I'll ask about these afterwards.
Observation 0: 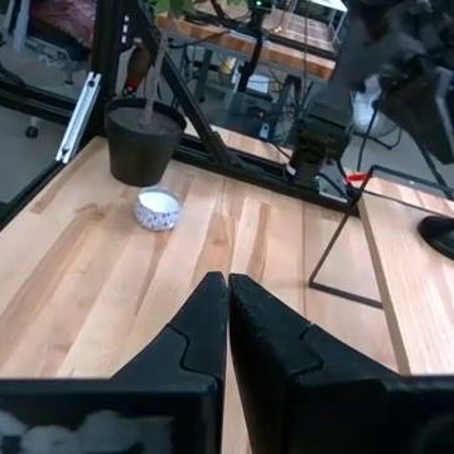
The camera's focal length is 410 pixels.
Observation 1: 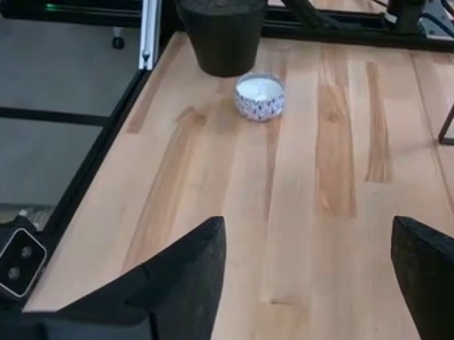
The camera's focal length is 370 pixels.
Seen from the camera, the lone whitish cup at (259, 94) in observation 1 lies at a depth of 0.43 metres.
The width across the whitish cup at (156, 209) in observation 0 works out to 0.06 metres.
